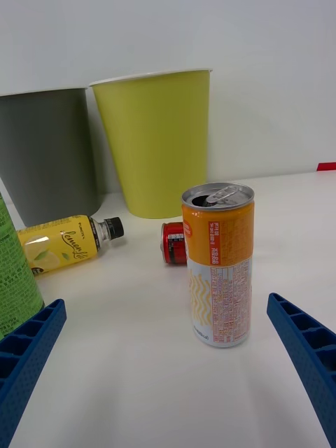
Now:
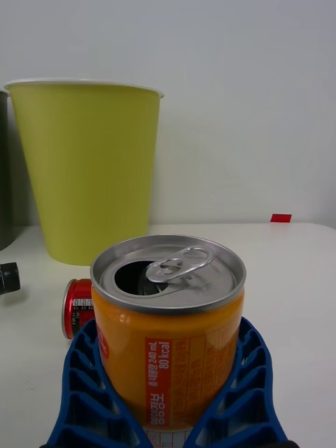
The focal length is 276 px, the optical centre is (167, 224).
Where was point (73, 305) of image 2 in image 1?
[168, 238]
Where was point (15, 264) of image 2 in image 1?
[118, 218]
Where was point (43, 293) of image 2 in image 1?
[137, 239]
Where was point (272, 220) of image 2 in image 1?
[318, 169]
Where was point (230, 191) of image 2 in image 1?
[276, 145]
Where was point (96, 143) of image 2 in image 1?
[164, 121]
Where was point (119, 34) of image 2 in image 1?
[165, 17]
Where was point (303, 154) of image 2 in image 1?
out of view
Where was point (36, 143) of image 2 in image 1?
[118, 127]
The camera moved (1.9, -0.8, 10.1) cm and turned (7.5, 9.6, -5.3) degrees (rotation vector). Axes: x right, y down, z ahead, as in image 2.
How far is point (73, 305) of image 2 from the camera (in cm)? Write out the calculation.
In image 1: (168, 238)
Lens distortion: small
Corrected for the turn = (168, 238) rotated by (-7.5, -9.6, 5.3) degrees = (118, 273)
Disparity in x = 118 - 73 = 45 px
Pixels from centre = 118 - 167 = -49 px
Depth = (focal length * move right - pixels from centre * move ahead) / disparity = (276 * 1.9 - (-49) * 10.1) / 45 = (524.4 - (-494.9)) / 45 = 1019.3 / 45 = 22.7 cm
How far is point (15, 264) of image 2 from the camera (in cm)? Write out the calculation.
In image 1: (118, 218)
Lens distortion: small
Corrected for the turn = (118, 218) rotated by (-7.5, -9.6, 5.3) degrees = (67, 248)
Disparity in x = 67 - 15 = 52 px
Pixels from centre = 67 - 167 = -100 px
Depth = (focal length * move right - pixels from centre * move ahead) / disparity = (276 * 1.9 - (-100) * 10.1) / 52 = (524.4 - (-1010)) / 52 = 1534.4 / 52 = 29.5 cm
